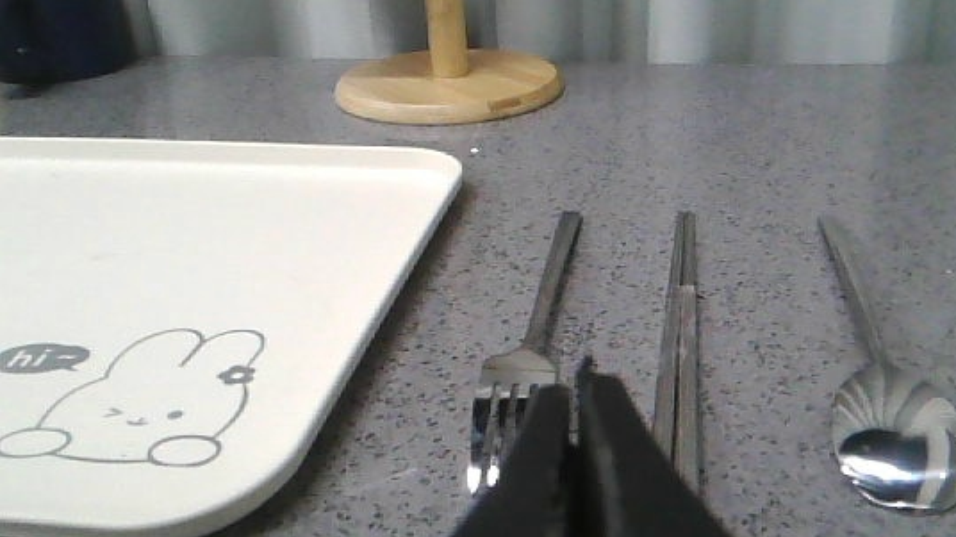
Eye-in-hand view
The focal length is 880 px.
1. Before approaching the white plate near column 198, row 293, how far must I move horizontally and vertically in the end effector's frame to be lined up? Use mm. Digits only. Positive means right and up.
[-145, -80]
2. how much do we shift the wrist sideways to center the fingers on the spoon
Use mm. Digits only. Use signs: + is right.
+91
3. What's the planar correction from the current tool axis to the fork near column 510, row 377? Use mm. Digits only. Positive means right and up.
[-20, -69]
